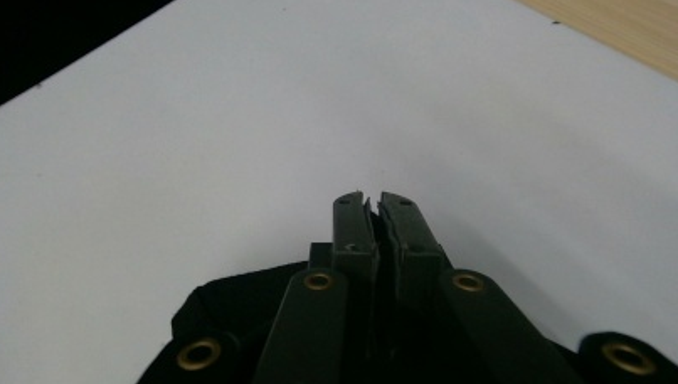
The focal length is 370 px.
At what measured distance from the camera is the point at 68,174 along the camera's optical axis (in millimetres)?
202

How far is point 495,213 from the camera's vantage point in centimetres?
15.4

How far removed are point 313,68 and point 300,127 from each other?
0.04 m

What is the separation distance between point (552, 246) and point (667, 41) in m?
0.16

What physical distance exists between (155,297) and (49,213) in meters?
0.09

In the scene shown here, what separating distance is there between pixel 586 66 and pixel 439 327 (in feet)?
0.56

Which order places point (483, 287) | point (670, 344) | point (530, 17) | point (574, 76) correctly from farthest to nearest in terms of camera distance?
point (530, 17) → point (574, 76) → point (670, 344) → point (483, 287)

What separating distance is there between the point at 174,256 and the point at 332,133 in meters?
0.10

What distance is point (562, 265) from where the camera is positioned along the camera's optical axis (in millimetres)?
140

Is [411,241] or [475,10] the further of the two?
[475,10]

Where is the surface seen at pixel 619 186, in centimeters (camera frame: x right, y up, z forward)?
(11.6, 0.2, 15.1)

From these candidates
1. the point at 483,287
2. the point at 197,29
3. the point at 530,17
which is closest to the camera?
the point at 483,287

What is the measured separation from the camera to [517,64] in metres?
0.19

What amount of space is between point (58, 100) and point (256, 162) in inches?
6.09

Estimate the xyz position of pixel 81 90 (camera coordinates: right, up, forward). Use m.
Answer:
(-0.167, 0.066, 0.234)

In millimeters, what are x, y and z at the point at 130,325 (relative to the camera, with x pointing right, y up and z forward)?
(-90, -58, 156)

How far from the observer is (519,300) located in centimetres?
13.7

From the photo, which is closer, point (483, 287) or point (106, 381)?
point (483, 287)

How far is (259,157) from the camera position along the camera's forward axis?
0.19 m

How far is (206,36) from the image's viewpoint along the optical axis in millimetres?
238

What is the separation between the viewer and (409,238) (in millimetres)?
83

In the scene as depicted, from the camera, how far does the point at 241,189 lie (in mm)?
179

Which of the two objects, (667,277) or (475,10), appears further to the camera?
(475,10)
